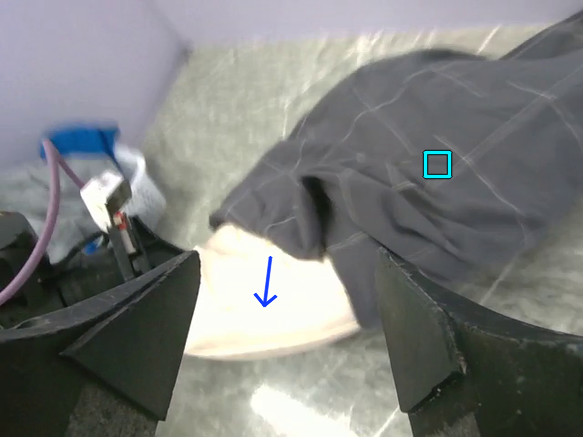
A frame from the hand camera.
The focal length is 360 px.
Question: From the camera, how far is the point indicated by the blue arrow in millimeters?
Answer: 282 millimetres

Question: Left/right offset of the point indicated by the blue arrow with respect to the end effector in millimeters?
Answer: left by 22 millimetres

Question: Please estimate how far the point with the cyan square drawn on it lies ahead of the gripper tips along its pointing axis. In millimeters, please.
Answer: 146 millimetres

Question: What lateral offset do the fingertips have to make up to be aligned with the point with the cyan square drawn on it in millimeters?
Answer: right by 121 millimetres

